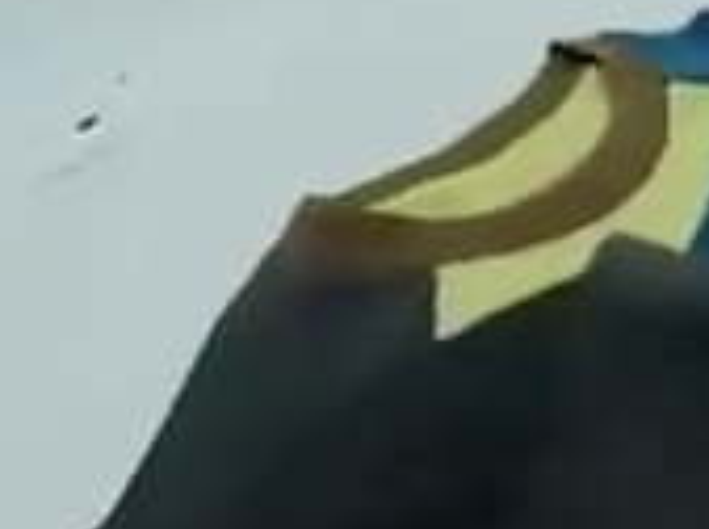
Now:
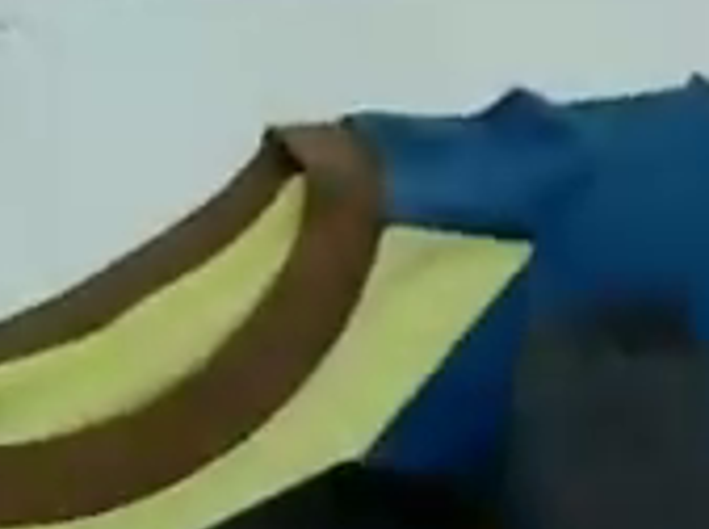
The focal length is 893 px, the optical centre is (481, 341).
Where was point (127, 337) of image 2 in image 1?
[522, 154]
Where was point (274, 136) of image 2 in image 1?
[560, 47]
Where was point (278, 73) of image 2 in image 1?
[525, 20]
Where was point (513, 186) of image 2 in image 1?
out of view
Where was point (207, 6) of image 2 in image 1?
out of view
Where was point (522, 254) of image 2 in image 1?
out of view
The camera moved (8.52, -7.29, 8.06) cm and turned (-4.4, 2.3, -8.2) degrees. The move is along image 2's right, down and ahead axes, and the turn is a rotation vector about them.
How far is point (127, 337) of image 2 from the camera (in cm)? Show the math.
Same point in image 1: (522, 154)
Lens distortion: too large to triangulate
Depth: about 17.8 cm
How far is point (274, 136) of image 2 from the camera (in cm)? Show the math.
Same point in image 1: (560, 47)
Lens distortion: too large to triangulate
Depth: about 22.2 cm
